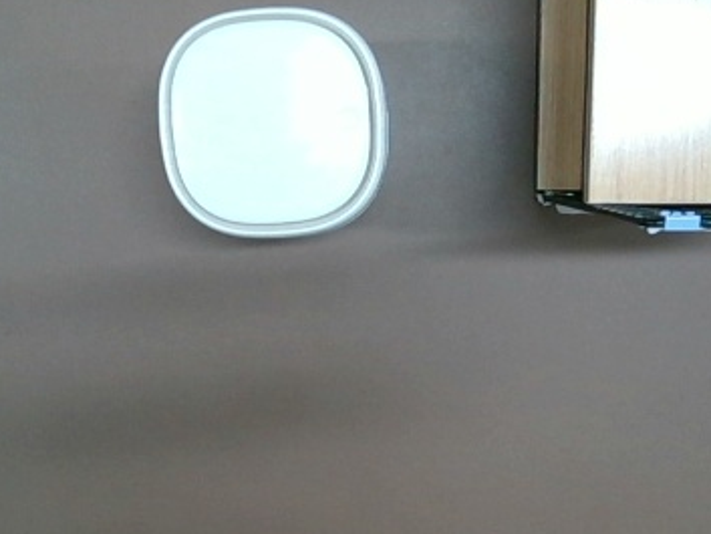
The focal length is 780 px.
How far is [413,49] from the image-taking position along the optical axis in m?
0.574

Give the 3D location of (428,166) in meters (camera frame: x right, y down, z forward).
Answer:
(0.055, -0.075, 0.586)

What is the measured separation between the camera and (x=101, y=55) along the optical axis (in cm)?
58.5

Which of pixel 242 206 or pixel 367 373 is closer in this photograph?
pixel 242 206

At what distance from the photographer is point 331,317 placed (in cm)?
60.4

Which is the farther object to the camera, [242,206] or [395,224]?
[395,224]

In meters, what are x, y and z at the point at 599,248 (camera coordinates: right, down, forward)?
(0.186, -0.014, 0.588)

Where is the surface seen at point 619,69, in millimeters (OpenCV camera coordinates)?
(141, -106, 415)

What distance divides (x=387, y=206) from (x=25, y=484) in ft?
1.222

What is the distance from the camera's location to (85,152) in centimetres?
59.5

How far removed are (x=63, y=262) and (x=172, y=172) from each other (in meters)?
0.198

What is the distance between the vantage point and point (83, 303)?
2.005 ft

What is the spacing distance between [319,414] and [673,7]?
1.255 feet

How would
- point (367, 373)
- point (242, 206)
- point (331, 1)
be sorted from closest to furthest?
1. point (242, 206)
2. point (331, 1)
3. point (367, 373)

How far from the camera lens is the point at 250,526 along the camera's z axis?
2.068ft

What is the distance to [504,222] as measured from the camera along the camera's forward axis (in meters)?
0.589

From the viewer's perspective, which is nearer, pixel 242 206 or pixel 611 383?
pixel 242 206

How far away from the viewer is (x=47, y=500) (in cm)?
63.5

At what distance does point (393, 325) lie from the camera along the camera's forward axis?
1.978ft

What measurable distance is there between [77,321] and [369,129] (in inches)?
11.88

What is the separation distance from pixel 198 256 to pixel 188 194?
0.149 meters

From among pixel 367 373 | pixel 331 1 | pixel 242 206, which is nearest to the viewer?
pixel 242 206

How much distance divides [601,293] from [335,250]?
0.207m
